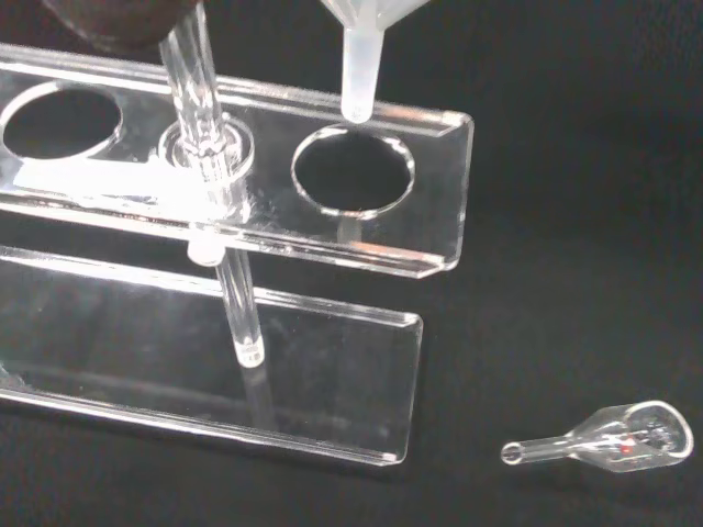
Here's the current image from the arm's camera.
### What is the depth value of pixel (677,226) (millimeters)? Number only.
479

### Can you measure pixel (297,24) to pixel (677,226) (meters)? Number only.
0.347

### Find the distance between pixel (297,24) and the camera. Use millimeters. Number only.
583

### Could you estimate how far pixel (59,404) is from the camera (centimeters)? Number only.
38.7

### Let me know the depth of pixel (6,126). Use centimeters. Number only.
26.4

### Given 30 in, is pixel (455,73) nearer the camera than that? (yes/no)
yes

